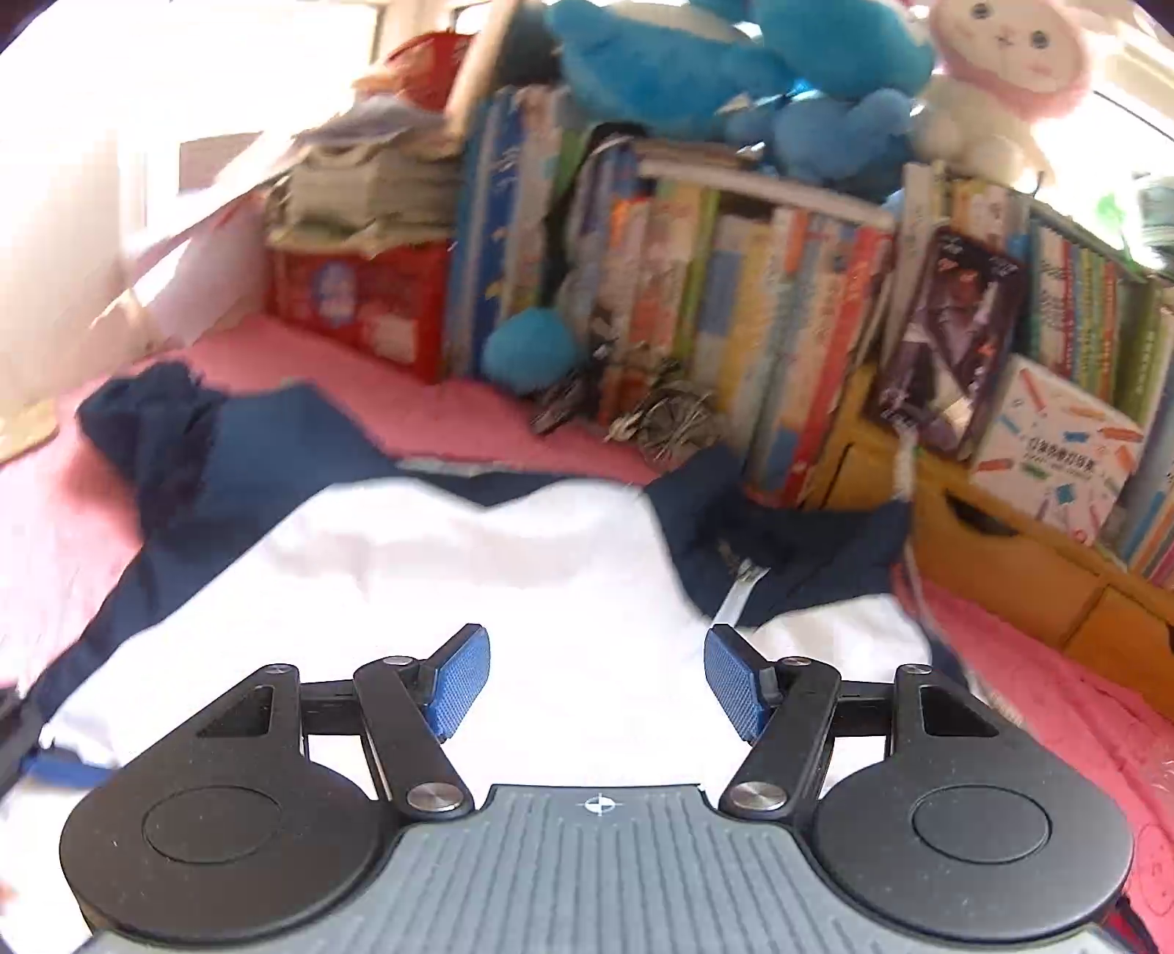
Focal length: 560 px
Q1. Turning the photo upside down by flipping it top to bottom, on which side would the red crate near <381, 306> appear, right or left?
A1. left

Q2. Gust hitting the red crate near <381, 306> on its outward-facing side: would it move right or left in the photo?
A2. right

